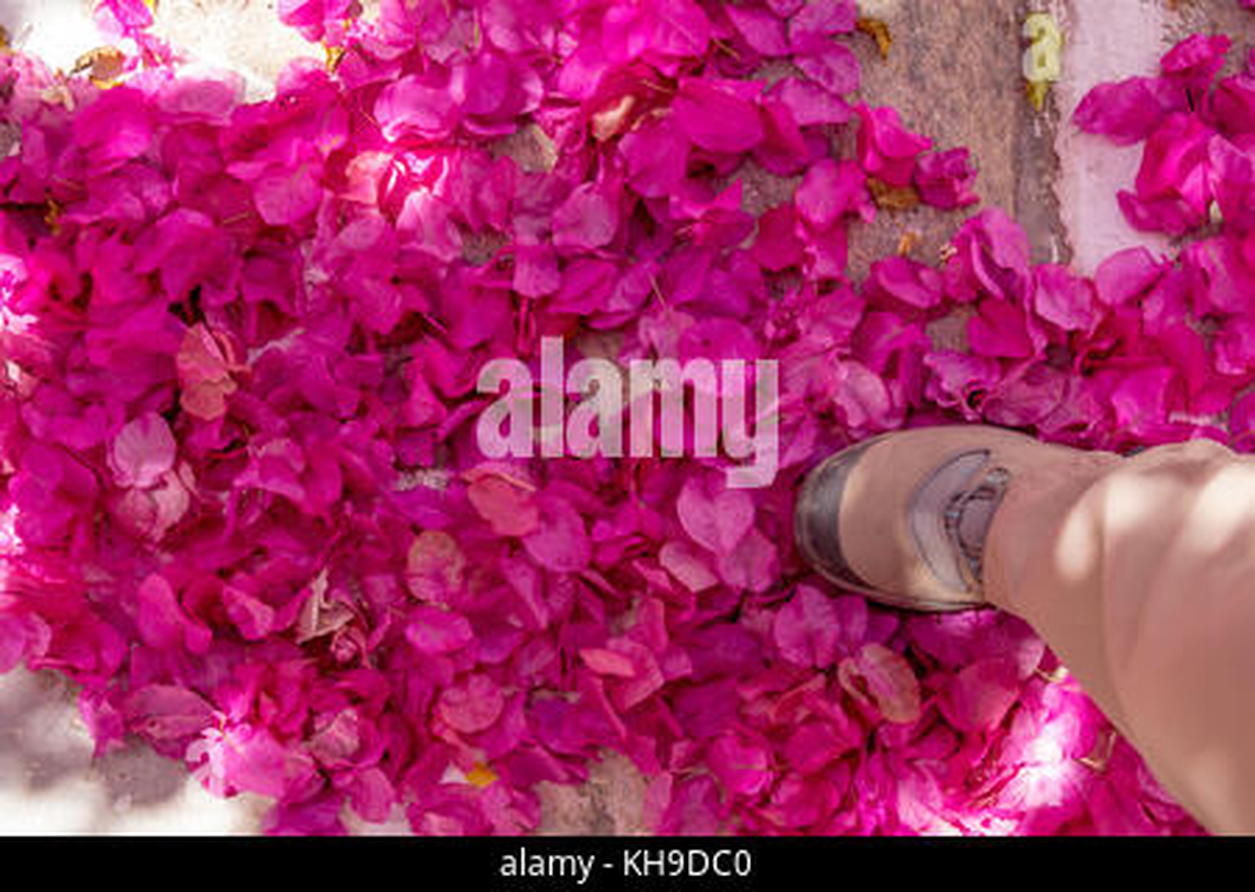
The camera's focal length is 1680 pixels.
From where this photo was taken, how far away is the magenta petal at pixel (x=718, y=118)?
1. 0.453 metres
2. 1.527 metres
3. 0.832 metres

3. 0.832 metres

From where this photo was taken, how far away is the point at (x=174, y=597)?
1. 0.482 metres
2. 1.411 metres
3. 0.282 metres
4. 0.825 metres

4. 0.825 metres

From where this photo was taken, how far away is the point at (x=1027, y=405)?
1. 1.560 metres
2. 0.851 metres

2. 0.851 metres

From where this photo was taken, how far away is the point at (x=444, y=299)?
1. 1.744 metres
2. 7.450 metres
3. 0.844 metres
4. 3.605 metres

3. 0.844 metres

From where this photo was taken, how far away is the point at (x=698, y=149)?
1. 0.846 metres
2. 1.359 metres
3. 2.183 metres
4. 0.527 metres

1. 0.846 metres

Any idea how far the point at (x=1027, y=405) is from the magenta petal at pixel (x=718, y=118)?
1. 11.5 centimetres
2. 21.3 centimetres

2. 21.3 centimetres

